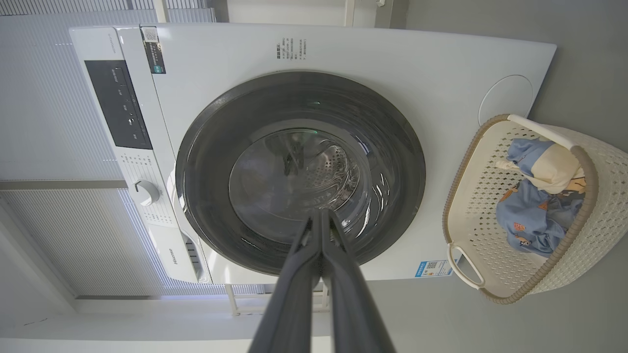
Seen from the camera, the point at (484, 216) lies at a depth of 51.0 centimetres.
From the viewpoint of this photo, the door at (206, 195) is 46.9 centimetres away.
The z-distance from the camera to the point at (552, 315) is 40.9 centimetres.
A straight line from the point at (498, 79) to the door at (206, 195) would be 56.0 centimetres long.
The vector from the point at (484, 216) to the point at (210, 26) has a length of 61.3 centimetres.
A string stretched from the point at (552, 315) to the point at (172, 267) would measure 79.0 centimetres.
Out of the point at (404, 244) and the point at (478, 135), the one further from the camera is the point at (404, 244).
The direct distance between the point at (478, 135) and the point at (404, 244) works out to 29.6 centimetres.
